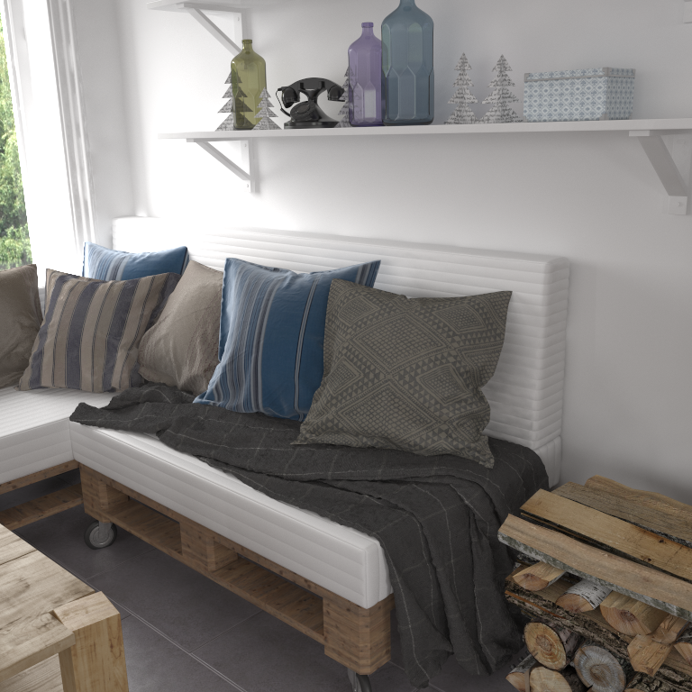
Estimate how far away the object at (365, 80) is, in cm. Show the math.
Edges: (364, 22), (365, 126)
Real size ≈ 28.4 cm
Size in pixels = √((365 - 364)² + (126 - 22)²) = 104 px
Focal length ≈ 800 px
Distance = focal length × real size / size in pixels = 800 × 28.4 / 104 = 218.5 cm
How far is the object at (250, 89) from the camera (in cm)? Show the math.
Edges: (247, 38), (250, 129)
Real size ≈ 28.5 cm
Size in pixels = √((250 - 247)² + (129 - 38)²) = 91 px
Distance = focal length × real size / size in pixels = 800 × 28.5 / 91 = 250.5 cm
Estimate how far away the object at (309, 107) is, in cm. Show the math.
Edges: (277, 90), (344, 90)
Real size ≈ 20.0 cm
Size in pixels = 344 - 277 = 67 px
Distance = focal length × real size / size in pixels = 800 × 20.0 / 67 = 238.8 cm
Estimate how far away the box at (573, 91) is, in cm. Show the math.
Edges: (523, 95), (633, 93)
Real size ≈ 25.0 cm
Size in pixels = √((633 - 523)² + (95 - 93)²) = 110 px
Distance = focal length × real size / size in pixels = 800 × 25.0 / 110 = 181.8 cm
